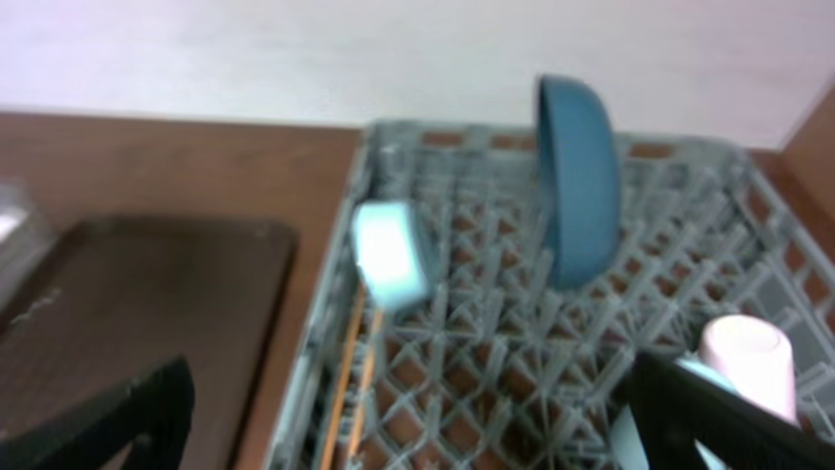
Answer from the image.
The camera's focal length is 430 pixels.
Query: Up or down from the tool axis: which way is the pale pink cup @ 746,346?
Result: down
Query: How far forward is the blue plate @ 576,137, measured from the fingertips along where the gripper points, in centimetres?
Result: 23.5
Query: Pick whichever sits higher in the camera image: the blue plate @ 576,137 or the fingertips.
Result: the blue plate @ 576,137
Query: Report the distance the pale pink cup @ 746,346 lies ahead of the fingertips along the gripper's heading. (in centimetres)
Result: 19.7
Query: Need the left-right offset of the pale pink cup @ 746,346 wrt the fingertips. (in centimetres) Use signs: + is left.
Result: -26.4
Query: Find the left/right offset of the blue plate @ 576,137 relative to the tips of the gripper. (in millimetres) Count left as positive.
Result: -116
